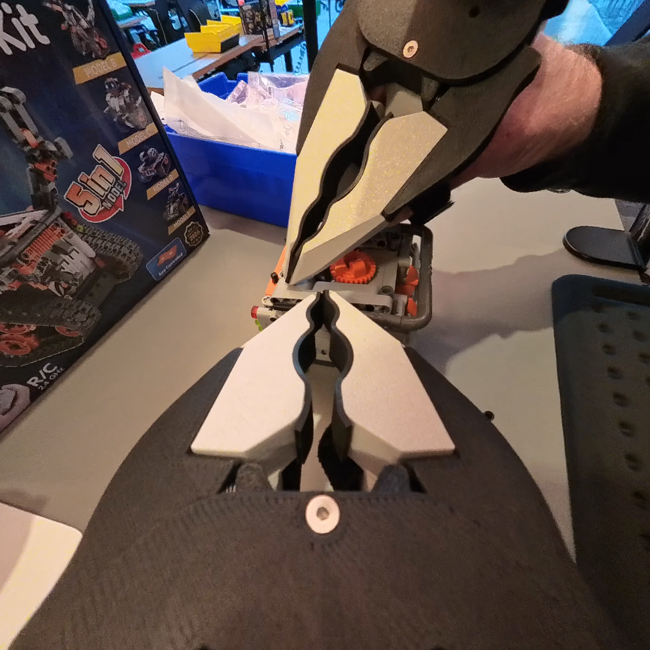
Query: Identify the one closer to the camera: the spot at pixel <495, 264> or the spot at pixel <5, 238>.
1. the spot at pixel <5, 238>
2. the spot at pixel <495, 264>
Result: 1
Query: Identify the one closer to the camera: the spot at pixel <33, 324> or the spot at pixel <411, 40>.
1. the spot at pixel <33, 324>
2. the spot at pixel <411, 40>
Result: 2
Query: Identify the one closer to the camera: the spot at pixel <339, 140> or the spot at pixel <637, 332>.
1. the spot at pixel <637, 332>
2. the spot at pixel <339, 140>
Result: 2
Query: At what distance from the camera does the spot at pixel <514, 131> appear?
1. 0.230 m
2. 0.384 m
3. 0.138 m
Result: 3
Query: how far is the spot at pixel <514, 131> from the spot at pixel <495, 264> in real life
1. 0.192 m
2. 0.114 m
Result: 1
